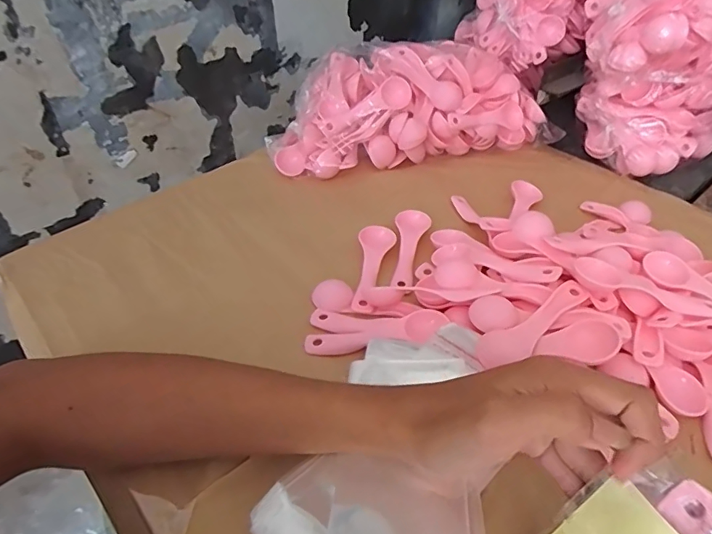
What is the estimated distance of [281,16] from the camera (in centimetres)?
106.3

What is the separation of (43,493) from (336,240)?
3.632ft

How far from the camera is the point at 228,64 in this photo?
103.8cm

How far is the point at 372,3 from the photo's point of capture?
1187 mm

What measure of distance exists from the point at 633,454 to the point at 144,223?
461 millimetres

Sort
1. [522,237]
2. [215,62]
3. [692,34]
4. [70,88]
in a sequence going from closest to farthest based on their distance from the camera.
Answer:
[522,237], [692,34], [70,88], [215,62]

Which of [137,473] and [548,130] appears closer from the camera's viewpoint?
[137,473]

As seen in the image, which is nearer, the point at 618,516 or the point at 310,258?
the point at 618,516

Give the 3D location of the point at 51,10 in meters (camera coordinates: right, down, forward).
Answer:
(-0.498, -0.421, 0.813)

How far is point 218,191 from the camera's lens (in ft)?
1.794

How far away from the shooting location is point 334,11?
1.138m

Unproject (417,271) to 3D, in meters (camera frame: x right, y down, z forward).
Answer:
(0.057, 0.004, 0.442)

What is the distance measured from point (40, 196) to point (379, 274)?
0.827m

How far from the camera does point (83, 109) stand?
0.921 m

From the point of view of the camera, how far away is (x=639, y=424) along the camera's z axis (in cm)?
21.1

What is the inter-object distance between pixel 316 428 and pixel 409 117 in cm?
40.5

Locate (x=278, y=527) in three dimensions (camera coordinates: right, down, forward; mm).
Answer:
(-40, 135, 253)

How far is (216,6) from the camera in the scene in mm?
967

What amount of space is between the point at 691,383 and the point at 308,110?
0.454 m

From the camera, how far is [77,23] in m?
0.845

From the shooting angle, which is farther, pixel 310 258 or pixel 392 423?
pixel 310 258

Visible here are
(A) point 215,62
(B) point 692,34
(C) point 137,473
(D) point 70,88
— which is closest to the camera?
(C) point 137,473

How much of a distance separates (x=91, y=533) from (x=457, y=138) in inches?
43.26
